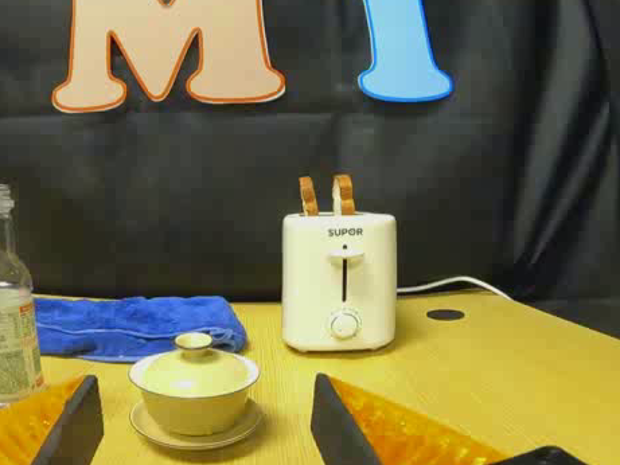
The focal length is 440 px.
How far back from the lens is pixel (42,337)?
It's roughly 0.401 meters from the lens.
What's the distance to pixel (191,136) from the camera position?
0.615 meters, roughly.
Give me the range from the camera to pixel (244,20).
Somewhere near 0.592 meters.
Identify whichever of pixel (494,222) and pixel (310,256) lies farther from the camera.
Pixel (494,222) is farther.
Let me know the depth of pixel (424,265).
Close to 0.708 meters.
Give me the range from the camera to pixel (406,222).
Estimated at 0.686 meters.
